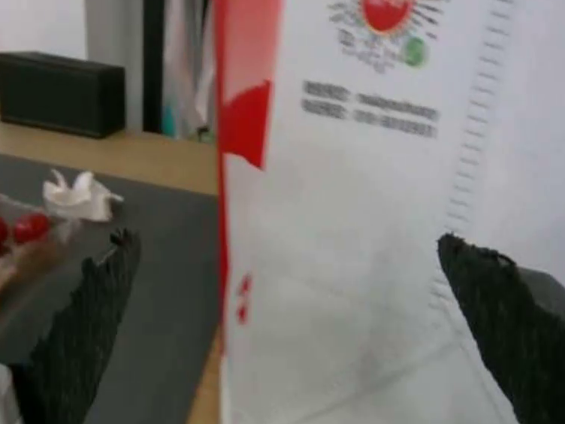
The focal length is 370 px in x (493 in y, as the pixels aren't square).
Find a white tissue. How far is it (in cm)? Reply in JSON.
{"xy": [87, 201], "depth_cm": 41.8}
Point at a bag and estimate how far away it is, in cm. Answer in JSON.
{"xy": [403, 110], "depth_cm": 15.6}
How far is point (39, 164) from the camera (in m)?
0.534
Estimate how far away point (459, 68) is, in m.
0.147
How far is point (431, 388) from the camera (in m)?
0.171
